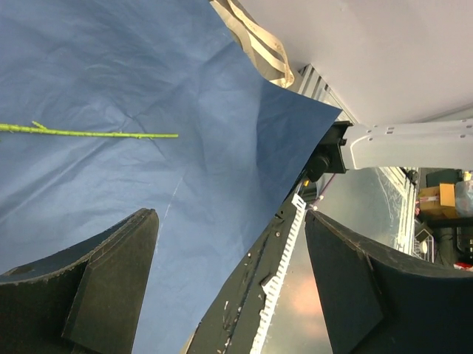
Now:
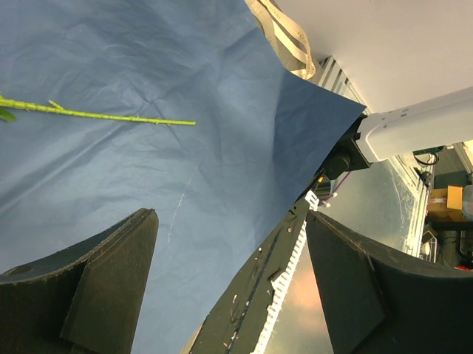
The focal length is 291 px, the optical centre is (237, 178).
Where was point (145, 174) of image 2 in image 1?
[131, 187]
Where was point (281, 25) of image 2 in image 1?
[258, 37]
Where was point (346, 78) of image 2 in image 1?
[326, 84]
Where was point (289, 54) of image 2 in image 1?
[267, 65]
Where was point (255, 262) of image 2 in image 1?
[245, 267]
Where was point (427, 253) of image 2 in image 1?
[425, 251]
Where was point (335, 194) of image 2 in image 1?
[321, 197]
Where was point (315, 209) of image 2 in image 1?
[305, 211]
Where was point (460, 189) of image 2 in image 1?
[452, 186]
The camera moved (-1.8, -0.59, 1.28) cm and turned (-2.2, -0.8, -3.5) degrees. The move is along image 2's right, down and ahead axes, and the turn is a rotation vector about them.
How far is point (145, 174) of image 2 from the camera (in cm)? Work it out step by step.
In image 1: (131, 187)
Lens distortion: small
Corrected for the turn = (131, 187) rotated by (2.2, 0.8, 3.5) degrees = (136, 169)
Disparity in x = 136 - 145 = -9 px, too small to triangulate
Depth by eye: about 37.9 cm
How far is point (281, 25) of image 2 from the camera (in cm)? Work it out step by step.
In image 1: (258, 37)
Lens distortion: small
Corrected for the turn = (258, 37) rotated by (2.2, 0.8, 3.5) degrees = (272, 24)
Disparity in x = 272 - 281 = -9 px, too small to triangulate
Depth by eye: about 58.6 cm
